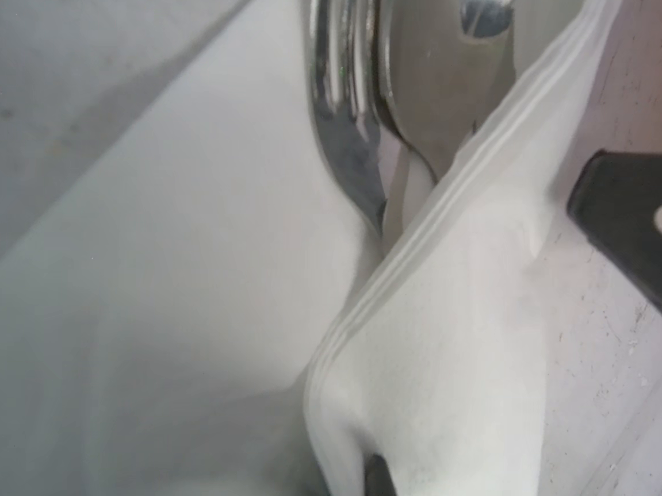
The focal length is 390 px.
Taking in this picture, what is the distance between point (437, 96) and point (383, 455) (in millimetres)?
77

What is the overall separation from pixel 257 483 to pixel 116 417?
0.033 metres

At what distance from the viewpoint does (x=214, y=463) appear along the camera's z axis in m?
0.077

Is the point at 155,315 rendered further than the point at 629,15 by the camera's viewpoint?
No

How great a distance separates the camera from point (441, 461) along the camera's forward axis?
0.332 feet

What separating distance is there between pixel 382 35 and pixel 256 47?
0.96 inches

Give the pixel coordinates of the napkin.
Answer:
(450,338)

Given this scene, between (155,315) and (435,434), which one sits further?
(435,434)

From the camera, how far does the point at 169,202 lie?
63 mm

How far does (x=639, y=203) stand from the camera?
80 millimetres

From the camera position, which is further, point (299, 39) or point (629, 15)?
point (629, 15)

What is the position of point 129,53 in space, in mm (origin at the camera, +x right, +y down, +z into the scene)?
(-28, -25, 58)

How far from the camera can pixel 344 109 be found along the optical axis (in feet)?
0.244

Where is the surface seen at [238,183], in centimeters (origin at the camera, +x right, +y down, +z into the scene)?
(-1.5, -1.0, 6.8)

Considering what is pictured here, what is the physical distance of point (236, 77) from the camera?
0.212 feet

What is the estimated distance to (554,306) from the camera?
0.415 feet

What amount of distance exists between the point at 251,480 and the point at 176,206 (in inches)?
2.17

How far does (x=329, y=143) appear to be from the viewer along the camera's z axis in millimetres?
74
